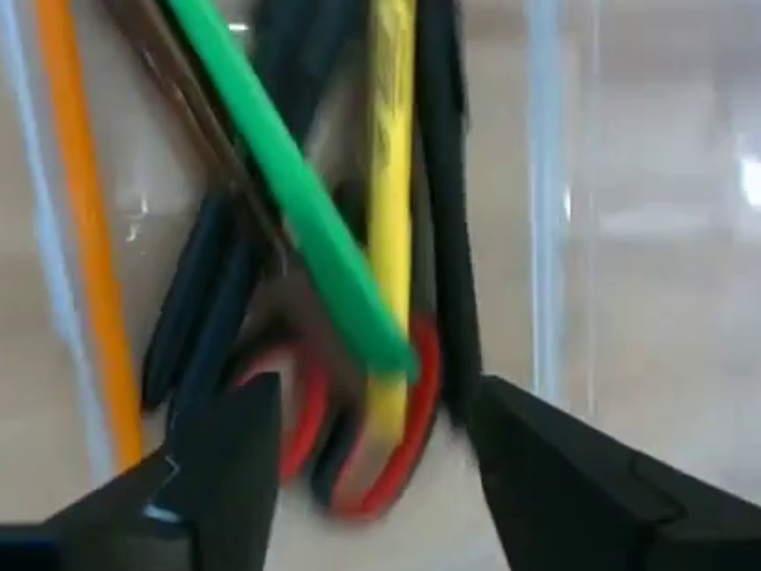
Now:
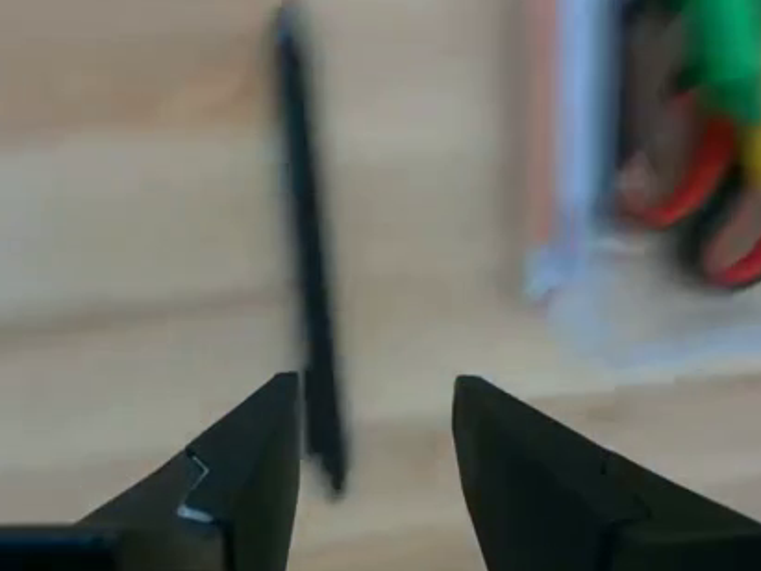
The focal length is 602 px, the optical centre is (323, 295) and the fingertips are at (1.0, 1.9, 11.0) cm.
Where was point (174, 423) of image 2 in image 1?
out of view
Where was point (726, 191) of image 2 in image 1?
[341, 429]
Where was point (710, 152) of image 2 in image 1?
[313, 396]
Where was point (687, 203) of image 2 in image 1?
[302, 448]
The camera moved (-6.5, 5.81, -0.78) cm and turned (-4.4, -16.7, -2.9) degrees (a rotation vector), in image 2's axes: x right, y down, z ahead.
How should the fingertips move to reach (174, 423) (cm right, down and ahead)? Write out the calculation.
Same point in image 1: out of view, so can't triangulate
Depth ~ 19.2 cm
Right of the camera = (x - centre x) * depth / focal length = (174 - 323) * 19.2 / 602 = -4.8 cm
Down from the camera = (y - centre y) * depth / focal length = (423 - 295) * 19.2 / 602 = 4.1 cm
Offset = (right, down, depth) - fingertips = (-4.8, 4.1, 19.2) - (1.0, 1.9, 11.0) = (-5.8, 2.2, 8.2) cm
Between the fingers? no
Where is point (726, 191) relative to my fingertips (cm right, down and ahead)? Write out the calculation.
Same point in image 1: (341, 429)
Lens distortion: small
Corrected for the turn = (341, 429) rotated by (4.4, 16.7, 2.9) degrees = (516, 392)
Disparity in x = 516 - 726 = -210 px
Pixels from centre = 516 - 323 = 193 px
Depth = (focal length * move right - pixels from centre * move ahead) / disparity = (602 * (-6.5) - 193 * (-0.78)) / (-210) = (-3913 - (-150.54)) / (-210) = -3762.46 / (-210) = 17.9 cm
Right of the camera = (x - centre x) * depth / focal length = (726 - 323) * 17.9 / 602 = 12.0 cm
Down from the camera = (y - centre y) * depth / focal length = (191 - 295) * 17.9 / 602 = -3.1 cm
Offset = (right, down, depth) - fingertips = (12.0, -3.1, 17.9) - (1.0, 1.9, 11.0) = (11.0, -5.0, 6.9) cm
Between the fingers? no
